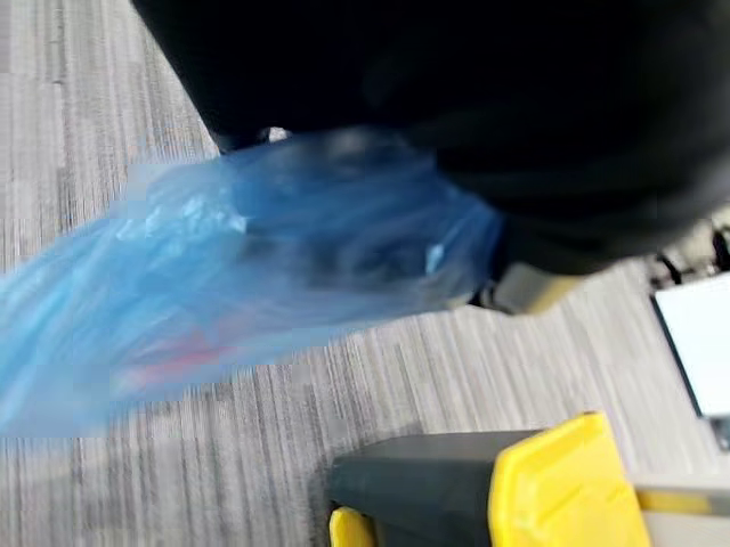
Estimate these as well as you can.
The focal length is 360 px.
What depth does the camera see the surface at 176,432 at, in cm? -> 57.3
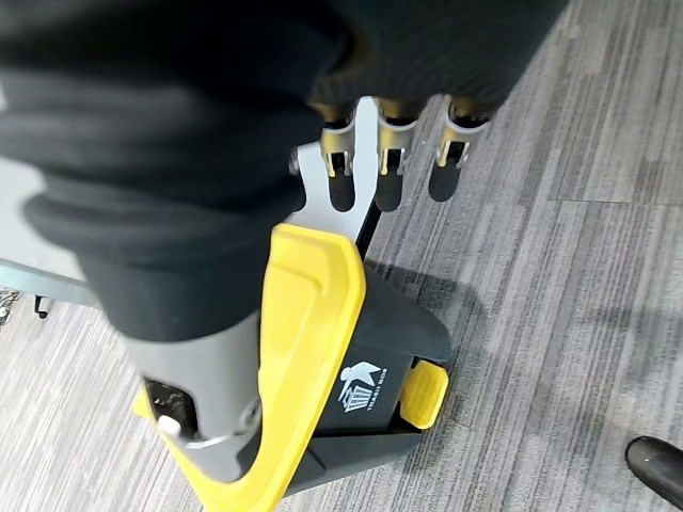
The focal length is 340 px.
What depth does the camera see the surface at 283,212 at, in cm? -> 6.7
